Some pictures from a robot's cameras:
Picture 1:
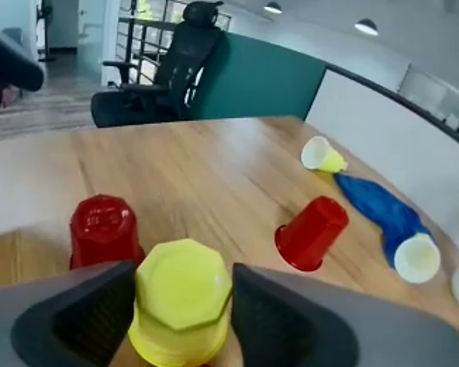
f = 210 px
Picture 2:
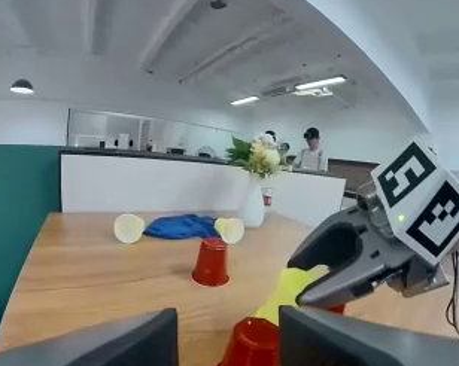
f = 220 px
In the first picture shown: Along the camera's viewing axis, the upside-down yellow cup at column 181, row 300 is 3.5 in out.
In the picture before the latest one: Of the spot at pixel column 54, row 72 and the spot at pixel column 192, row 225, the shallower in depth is the spot at pixel column 192, row 225.
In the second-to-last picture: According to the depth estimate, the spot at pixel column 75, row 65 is 114.8 in from the camera.
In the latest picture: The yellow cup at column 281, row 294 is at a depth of 9.1 in.
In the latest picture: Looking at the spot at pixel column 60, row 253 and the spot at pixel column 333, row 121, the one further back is the spot at pixel column 333, row 121.
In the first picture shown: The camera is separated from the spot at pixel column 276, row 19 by 199.3 in.
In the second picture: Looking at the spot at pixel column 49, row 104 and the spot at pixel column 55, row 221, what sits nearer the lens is the spot at pixel column 55, row 221.
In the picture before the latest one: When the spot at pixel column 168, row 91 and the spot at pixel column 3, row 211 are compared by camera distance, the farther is the spot at pixel column 168, row 91.
